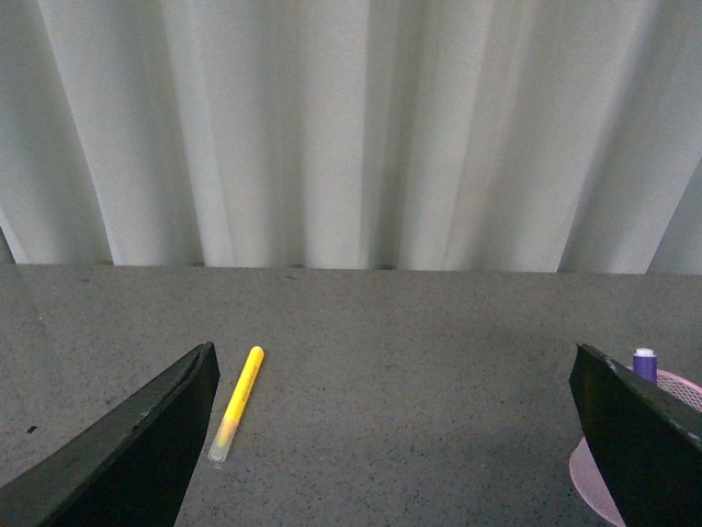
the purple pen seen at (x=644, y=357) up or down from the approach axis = down
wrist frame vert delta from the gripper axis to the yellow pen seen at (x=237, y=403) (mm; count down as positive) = 246
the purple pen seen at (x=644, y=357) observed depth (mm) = 338
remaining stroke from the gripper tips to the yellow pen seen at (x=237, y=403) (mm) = 217
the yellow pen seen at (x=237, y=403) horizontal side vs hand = left
